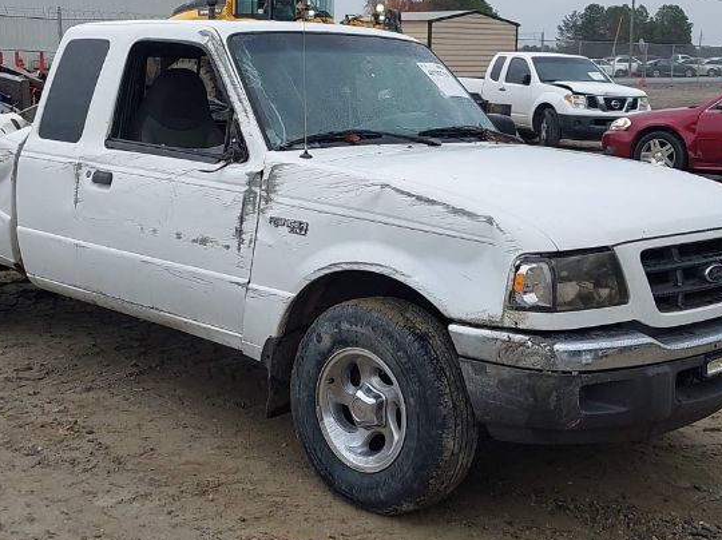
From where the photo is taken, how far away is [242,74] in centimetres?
471

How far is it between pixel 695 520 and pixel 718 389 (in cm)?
58

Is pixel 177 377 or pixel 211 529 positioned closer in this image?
pixel 211 529

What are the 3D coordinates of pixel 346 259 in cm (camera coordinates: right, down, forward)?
(-6, -4, 412)

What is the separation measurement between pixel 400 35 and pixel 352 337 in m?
2.35

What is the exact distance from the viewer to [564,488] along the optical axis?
4.57m

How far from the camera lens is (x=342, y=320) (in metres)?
4.15

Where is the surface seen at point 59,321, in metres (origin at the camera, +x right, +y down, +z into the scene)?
(-1.98, 0.34, 6.84)

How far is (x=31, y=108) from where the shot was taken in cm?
603

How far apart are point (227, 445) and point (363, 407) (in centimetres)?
98

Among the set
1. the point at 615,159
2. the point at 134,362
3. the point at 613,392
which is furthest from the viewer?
the point at 134,362

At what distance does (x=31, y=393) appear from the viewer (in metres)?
5.47

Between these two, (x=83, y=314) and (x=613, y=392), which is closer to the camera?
(x=613, y=392)

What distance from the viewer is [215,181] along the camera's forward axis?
4628mm

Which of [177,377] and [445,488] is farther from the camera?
[177,377]

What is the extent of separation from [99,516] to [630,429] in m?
2.02

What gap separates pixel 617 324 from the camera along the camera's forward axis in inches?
150

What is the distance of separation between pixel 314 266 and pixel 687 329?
56.6 inches

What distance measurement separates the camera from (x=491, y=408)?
12.3 ft

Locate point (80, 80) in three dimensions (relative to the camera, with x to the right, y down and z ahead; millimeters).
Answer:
(-1459, -985, 5393)

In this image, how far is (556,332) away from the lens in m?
3.71

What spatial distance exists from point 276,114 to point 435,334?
135cm

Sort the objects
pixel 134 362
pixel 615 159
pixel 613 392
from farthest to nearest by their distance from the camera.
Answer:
pixel 134 362
pixel 615 159
pixel 613 392
